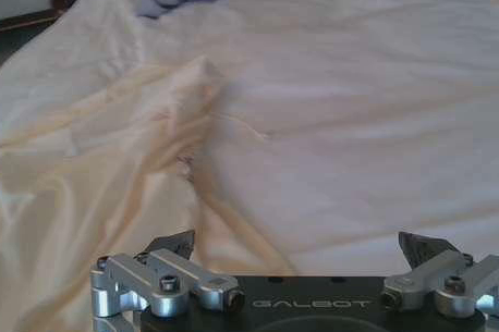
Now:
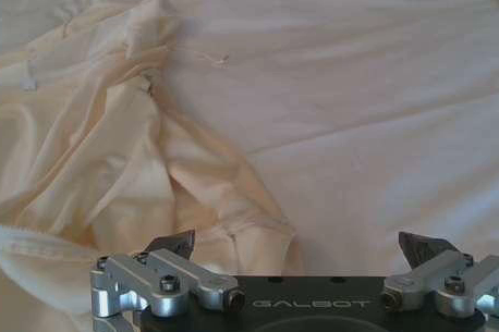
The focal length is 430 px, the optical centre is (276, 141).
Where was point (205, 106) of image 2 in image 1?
[247, 188]
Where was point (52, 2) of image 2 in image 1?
[100, 57]
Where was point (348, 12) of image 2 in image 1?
[399, 82]
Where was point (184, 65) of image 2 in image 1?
[226, 137]
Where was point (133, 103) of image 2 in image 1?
[172, 193]
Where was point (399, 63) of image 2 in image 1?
[459, 150]
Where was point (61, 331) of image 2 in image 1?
out of view
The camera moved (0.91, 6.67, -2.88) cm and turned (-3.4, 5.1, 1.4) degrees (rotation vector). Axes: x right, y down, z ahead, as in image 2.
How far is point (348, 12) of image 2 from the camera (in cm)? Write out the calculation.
Same point in image 1: (399, 82)
Lens distortion: small
Corrected for the turn = (399, 82) rotated by (3.4, -5.1, -1.4) degrees = (358, 55)
Disparity in y = 55 - 12 = 43 px
Pixels from centre = 55 - 141 = -86 px
Depth = (focal length * move down - pixels from centre * move ahead) / disparity = (430 * 6.67 - (-86) * (-2.88)) / 43 = (2868.1 - 247.68) / 43 = 2620.42 / 43 = 60.9 cm
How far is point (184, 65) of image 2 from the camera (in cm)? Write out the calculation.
Same point in image 1: (226, 137)
Lens distortion: small
Corrected for the turn = (226, 137) rotated by (3.4, -5.1, -1.4) degrees = (186, 113)
Disparity in y = 113 - 65 = 48 px
Pixels from centre = 113 - 141 = -28 px
Depth = (focal length * move down - pixels from centre * move ahead) / disparity = (430 * 6.67 - (-28) * (-2.88)) / 48 = (2868.1 - 80.64) / 48 = 2787.46 / 48 = 58.1 cm
